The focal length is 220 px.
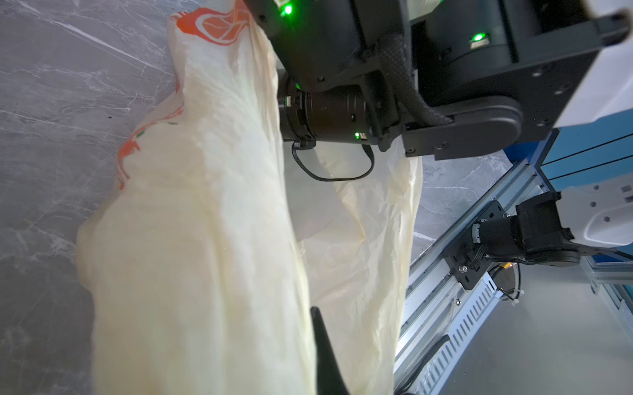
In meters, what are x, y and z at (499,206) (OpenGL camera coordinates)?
(0.391, -0.025, -0.455)

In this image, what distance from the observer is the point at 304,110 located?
0.173 m

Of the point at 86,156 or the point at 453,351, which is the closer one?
the point at 86,156

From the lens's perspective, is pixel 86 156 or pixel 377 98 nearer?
pixel 377 98

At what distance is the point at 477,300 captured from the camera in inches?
14.61

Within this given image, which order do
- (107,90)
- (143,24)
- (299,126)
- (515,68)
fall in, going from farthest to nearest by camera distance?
(143,24), (107,90), (299,126), (515,68)

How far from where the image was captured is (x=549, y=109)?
110 mm

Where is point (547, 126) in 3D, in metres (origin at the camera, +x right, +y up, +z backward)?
(0.127, 0.034, -0.118)

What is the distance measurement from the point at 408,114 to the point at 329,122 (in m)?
0.056

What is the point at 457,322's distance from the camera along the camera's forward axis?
0.343m

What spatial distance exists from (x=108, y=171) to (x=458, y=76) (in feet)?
1.055

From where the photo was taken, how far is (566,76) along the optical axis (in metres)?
0.097

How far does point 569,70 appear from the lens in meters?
0.094

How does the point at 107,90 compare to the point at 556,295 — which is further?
the point at 556,295

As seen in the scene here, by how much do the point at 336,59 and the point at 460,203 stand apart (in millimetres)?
427

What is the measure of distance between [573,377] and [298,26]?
67.7 centimetres

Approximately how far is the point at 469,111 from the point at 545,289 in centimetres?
55.4

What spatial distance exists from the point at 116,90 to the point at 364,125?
302mm

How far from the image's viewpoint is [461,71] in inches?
4.34

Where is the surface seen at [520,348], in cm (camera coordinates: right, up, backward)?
(35.6, -24.5, -37.4)

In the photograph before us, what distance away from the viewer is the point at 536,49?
0.319 feet

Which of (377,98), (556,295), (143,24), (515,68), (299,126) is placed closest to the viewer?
(515,68)

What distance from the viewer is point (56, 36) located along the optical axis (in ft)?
0.852
